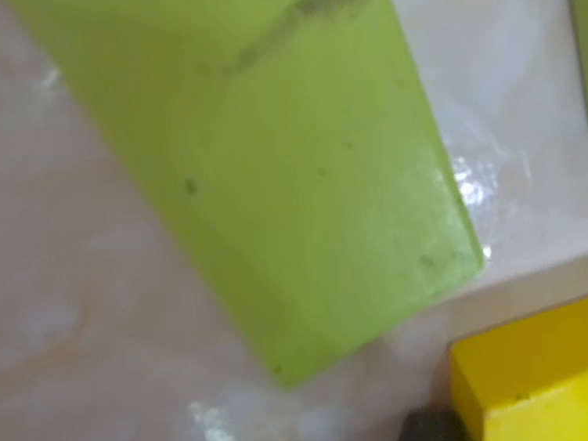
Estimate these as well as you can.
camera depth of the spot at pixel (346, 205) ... 2.3 in.
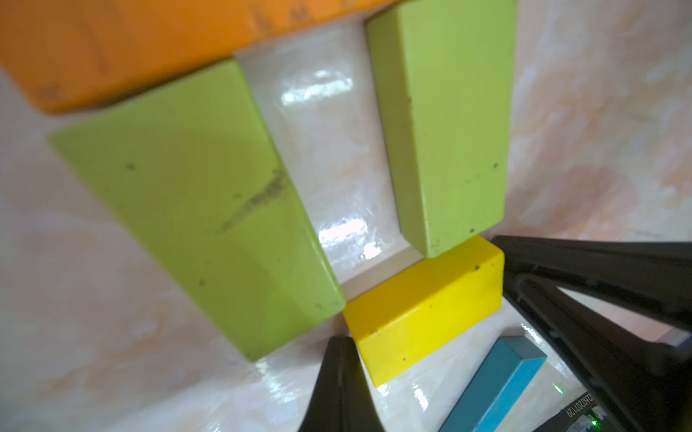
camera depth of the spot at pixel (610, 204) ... 5.0 in.
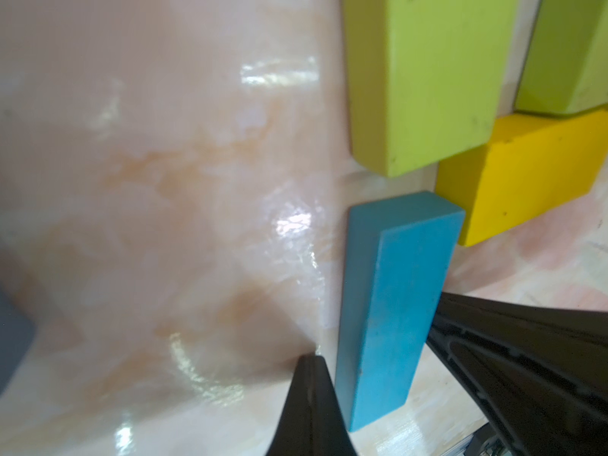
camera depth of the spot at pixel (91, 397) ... 2.7 in.
